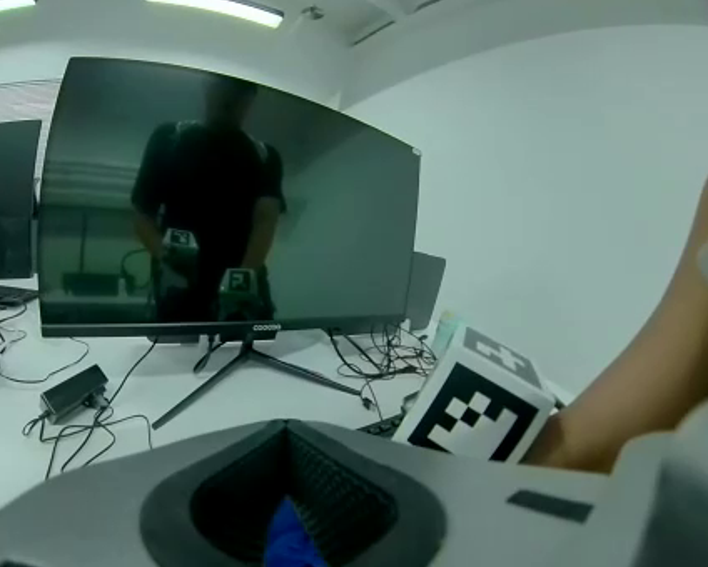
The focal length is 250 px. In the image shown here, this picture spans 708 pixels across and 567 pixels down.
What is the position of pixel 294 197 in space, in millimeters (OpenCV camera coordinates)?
(-81, -125, 348)

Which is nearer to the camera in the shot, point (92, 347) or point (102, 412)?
point (102, 412)

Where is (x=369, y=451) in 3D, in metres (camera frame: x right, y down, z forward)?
(0.008, 0.059, 0.080)

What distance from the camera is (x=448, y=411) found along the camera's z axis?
0.124 meters

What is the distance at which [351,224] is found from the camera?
0.421 meters

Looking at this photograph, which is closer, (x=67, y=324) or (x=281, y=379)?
(x=67, y=324)

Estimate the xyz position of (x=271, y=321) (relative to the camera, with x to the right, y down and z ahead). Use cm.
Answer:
(-12.0, 5.5, 35.2)

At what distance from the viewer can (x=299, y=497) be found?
0.083m

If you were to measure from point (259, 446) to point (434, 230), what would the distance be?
185.3 cm

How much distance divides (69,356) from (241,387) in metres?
0.329

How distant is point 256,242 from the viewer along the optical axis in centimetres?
32.1

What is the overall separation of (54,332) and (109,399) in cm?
12.5

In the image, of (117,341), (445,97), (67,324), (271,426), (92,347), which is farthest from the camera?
(445,97)

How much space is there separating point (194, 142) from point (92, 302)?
0.777 ft

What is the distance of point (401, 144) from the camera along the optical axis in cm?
48.1

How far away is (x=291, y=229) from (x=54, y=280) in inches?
12.61

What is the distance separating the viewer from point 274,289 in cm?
34.9

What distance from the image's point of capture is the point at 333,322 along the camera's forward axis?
1.406 feet

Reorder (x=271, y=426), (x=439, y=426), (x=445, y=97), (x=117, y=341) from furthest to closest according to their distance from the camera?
(x=445, y=97), (x=117, y=341), (x=439, y=426), (x=271, y=426)

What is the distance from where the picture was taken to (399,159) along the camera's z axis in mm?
480

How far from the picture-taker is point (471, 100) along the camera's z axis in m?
1.550

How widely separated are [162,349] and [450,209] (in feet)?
5.809

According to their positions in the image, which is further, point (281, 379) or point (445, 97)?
point (445, 97)
